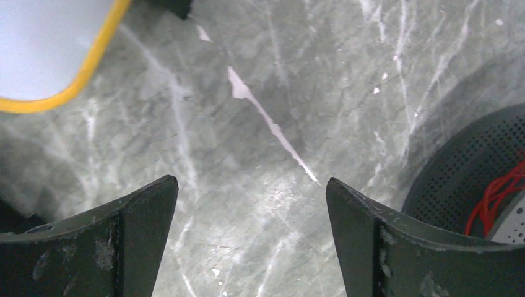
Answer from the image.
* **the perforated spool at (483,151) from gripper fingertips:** 18 cm
